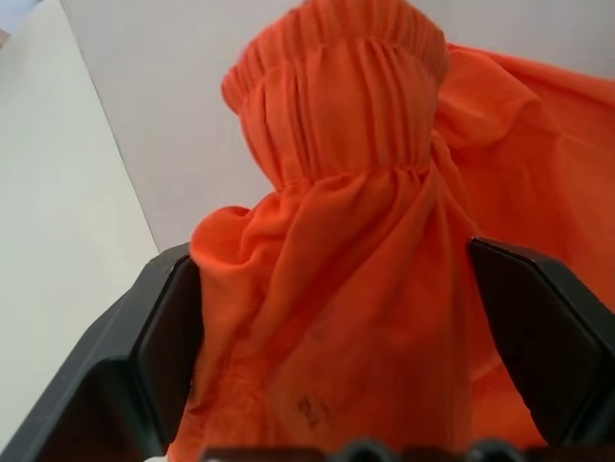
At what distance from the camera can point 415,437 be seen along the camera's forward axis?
7.6cm

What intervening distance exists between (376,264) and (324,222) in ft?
0.046

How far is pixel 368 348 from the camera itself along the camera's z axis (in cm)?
7.6

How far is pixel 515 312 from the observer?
0.264ft

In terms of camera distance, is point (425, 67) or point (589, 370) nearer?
point (589, 370)

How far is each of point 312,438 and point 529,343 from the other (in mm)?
48

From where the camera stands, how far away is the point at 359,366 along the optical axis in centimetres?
7.6

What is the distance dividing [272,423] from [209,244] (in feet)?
0.129

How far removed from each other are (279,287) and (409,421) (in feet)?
0.127

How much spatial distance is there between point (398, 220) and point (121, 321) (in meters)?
0.056

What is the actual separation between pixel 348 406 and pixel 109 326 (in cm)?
4.8

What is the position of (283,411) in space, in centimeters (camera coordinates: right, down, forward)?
(-0.5, 3.7, 7.7)

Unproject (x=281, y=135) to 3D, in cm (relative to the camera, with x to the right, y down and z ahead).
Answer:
(-0.6, -2.0, 8.1)

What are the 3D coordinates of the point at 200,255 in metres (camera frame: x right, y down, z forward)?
(-0.022, 0.005, 0.078)

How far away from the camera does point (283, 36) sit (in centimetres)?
8.1

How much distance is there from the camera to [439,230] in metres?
0.088

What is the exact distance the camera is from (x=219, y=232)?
0.083 metres

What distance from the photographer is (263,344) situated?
0.254 ft

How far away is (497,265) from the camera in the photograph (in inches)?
3.41
